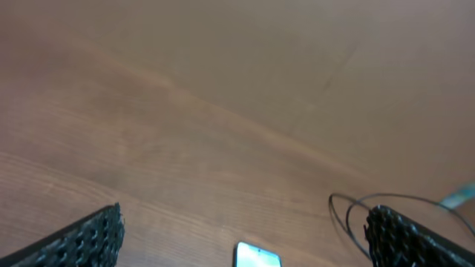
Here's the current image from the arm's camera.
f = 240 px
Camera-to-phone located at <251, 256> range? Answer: 34.1 cm.
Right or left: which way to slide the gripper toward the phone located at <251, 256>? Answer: Right.
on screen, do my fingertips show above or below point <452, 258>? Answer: Above.
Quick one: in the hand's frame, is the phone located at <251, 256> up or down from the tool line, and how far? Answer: Down: 23.4 cm.
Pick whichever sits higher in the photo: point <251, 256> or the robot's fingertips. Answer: The robot's fingertips.
